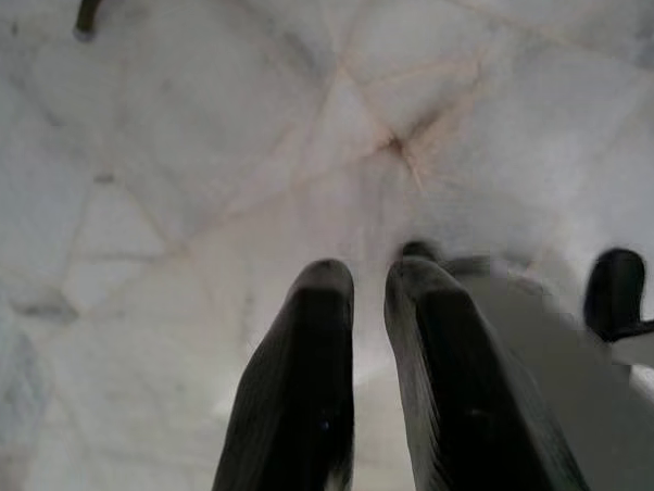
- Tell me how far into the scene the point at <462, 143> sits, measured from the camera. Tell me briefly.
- 646 millimeters or so.
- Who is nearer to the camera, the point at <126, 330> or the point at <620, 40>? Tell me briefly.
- The point at <620, 40> is closer to the camera.
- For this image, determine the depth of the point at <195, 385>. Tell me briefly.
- The camera is 736 millimeters from the point at <195, 385>.
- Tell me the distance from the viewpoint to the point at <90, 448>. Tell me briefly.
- Maybe 786 millimeters.
